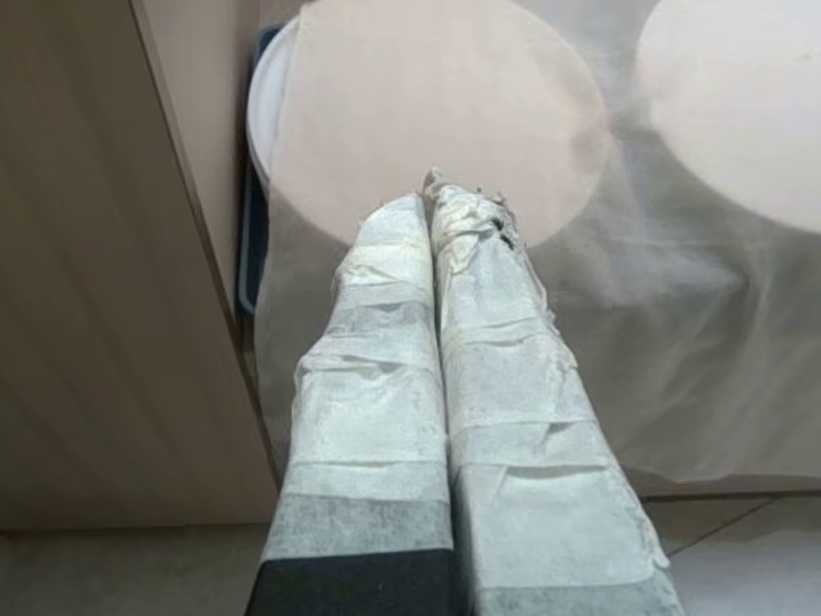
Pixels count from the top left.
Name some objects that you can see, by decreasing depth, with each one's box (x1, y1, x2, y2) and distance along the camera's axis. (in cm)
1. white round lid: [247, 17, 296, 193], 57.8 cm
2. blue plastic tray: [237, 25, 283, 319], 56.9 cm

